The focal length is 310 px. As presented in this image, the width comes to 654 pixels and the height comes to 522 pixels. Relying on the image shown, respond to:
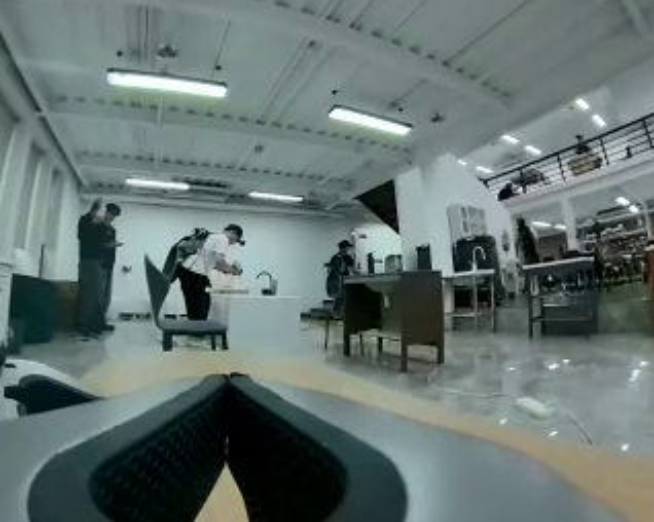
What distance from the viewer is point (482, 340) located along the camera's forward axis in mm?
3513

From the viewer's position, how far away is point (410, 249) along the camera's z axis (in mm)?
5025

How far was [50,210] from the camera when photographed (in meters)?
3.441

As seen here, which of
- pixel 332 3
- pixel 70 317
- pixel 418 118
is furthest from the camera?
pixel 418 118

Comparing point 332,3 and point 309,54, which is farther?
point 309,54

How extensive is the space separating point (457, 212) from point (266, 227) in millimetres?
2997

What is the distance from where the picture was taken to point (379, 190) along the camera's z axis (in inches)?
211.20

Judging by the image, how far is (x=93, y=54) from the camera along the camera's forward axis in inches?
78.80

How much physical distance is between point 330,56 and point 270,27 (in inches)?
33.83

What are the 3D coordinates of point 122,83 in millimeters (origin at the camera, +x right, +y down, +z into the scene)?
(-1801, -1651, 2136)

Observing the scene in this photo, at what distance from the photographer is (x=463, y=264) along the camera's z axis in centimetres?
459.5

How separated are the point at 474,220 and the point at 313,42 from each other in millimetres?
3669

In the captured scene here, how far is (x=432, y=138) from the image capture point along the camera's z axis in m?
4.632

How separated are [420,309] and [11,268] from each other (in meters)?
3.262

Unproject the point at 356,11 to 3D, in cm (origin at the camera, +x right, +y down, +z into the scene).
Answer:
(37.9, -205.8, 220.5)

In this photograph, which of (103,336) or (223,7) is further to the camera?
(103,336)

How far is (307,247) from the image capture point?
531.9 centimetres

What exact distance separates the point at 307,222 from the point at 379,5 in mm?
3587

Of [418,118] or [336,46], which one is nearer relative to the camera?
[336,46]

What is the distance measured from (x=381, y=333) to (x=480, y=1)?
302.1 centimetres

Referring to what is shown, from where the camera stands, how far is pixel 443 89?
3.449m

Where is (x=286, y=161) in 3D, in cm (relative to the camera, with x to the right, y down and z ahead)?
(-59.2, -158.3, 478.2)

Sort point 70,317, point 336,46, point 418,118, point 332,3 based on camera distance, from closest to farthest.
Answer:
point 332,3 → point 336,46 → point 70,317 → point 418,118
